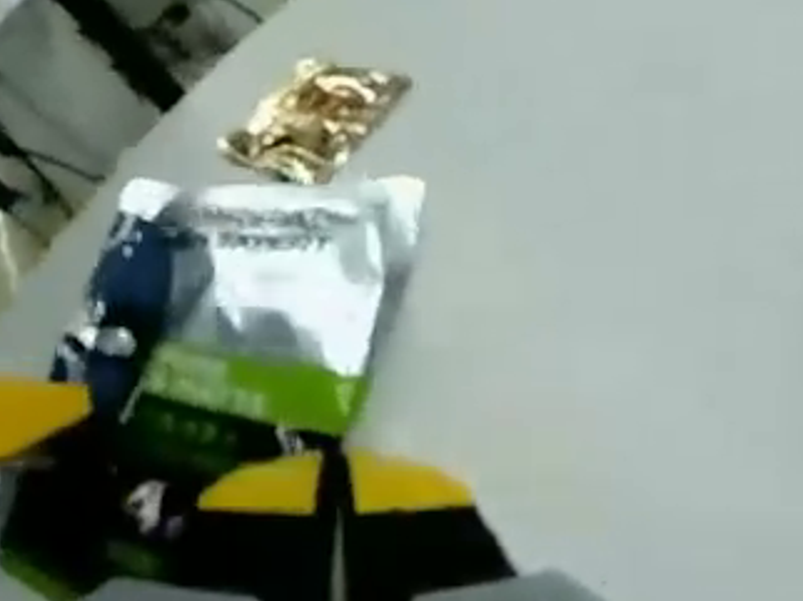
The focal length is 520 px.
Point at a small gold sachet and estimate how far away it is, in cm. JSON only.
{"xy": [312, 118], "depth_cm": 21.0}
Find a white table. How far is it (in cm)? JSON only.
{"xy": [736, 130], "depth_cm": 12.0}
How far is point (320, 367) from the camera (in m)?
0.140
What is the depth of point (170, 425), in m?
0.147
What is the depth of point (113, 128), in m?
1.515
